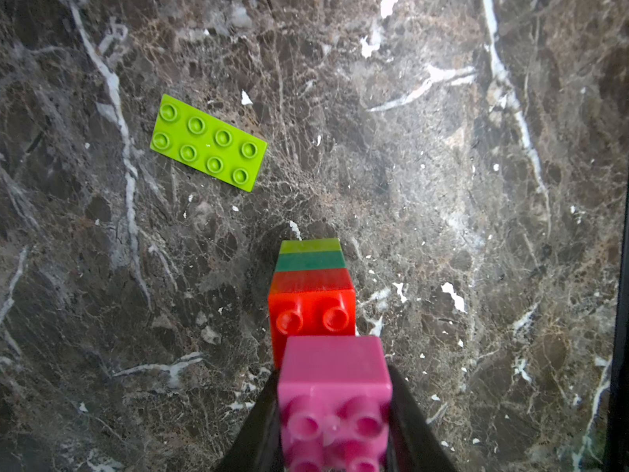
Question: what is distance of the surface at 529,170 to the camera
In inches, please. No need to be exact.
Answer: 7

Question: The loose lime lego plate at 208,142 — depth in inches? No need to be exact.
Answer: 6

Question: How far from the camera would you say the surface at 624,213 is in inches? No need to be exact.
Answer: 7

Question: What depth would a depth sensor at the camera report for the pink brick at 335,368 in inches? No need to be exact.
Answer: 3

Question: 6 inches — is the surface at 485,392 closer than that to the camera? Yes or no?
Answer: yes

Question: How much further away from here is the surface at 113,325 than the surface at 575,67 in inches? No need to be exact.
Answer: 2

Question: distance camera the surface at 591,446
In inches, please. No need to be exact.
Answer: 10

